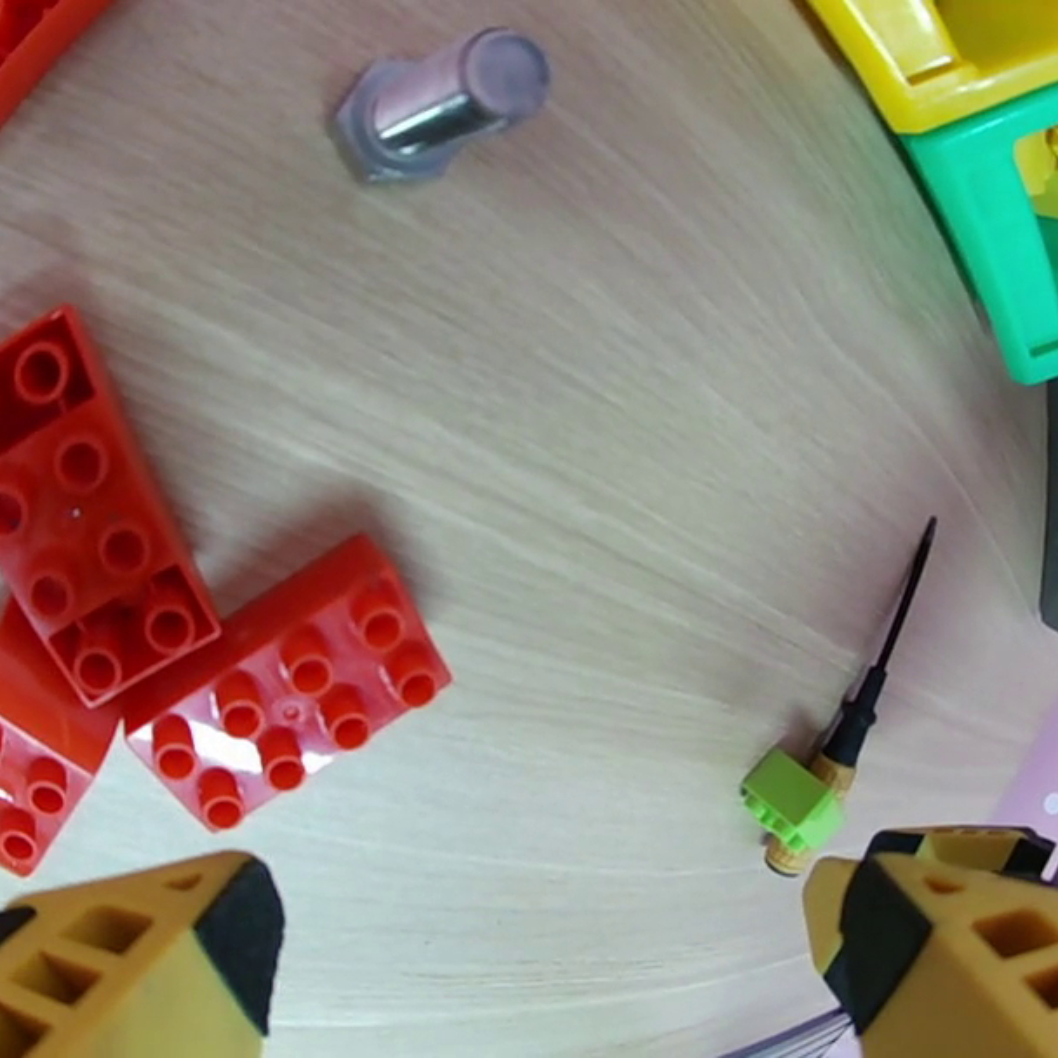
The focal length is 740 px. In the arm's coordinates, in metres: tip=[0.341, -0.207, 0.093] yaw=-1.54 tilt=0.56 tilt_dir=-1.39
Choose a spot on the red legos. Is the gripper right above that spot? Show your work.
Red legos: pixel (70, 503)
Spot straight below the gripper: (396, 685)
Gap right in the picture: about -0.053 m
Gap up in the picture: about 0.047 m
Picture right, in the arm's axes = (cos(yaw), sin(yaw)) = (cos(-1.54), sin(-1.54)) = (0.031, -1.000)
Picture up, in the arm's axes = (-sin(yaw), cos(yaw)) = (1.000, 0.031)
Move = gap right * picture right + gap up * picture up = -0.053 * (0.031, -1.000) + 0.047 * (1.000, 0.031) = (0.045, 0.054) m
New position = tip + move = (0.341, -0.207) + (0.045, 0.054) = (0.386, -0.153) m
Length of the move = sqrt(0.045^2 + 0.054^2) = 0.070 m
Lined up (within 0.02 m)? 0.070 >= 0.02, so no
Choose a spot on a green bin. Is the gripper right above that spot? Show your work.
Green bin: pixel (977, 228)
Spot straight below the gripper: (396, 685)
Gap right in the picture: about 0.170 m
Gap up in the picture: about 0.099 m
Picture right, in the arm's axes = (cos(yaw), sin(yaw)) = (cos(-1.54), sin(-1.54)) = (0.031, -1.000)
Picture up, in the arm's axes = (-sin(yaw), cos(yaw)) = (1.000, 0.031)
Move = gap right * picture right + gap up * picture up = 0.170 * (0.031, -1.000) + 0.099 * (1.000, 0.031) = (0.104, -0.167) m
New position = tip + move = (0.341, -0.207) + (0.104, -0.167) = (0.445, -0.374) m
Length of the move = sqrt(0.104^2 + (-0.167)^2) = 0.197 m
Lined up (within 0.02 m)? 0.197 >= 0.02, so no
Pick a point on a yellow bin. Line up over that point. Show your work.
Yellow bin: pixel (968, 70)
Spot straight below the gripper: (396, 685)
Gap right in the picture: about 0.137 m
Gap up in the picture: about 0.140 m
Picture right, in the arm's axes = (cos(yaw), sin(yaw)) = (cos(-1.54), sin(-1.54)) = (0.031, -1.000)
Picture up, in the arm's axes = (-sin(yaw), cos(yaw)) = (1.000, 0.031)
Move = gap right * picture right + gap up * picture up = 0.137 * (0.031, -1.000) + 0.140 * (1.000, 0.031) = (0.144, -0.133) m
New position = tip + move = (0.341, -0.207) + (0.144, -0.133) = (0.485, -0.340) m
Length of the move = sqrt(0.144^2 + (-0.133)^2) = 0.196 m
Lined up already (within 0.02 m)? 0.196 >= 0.02, so no
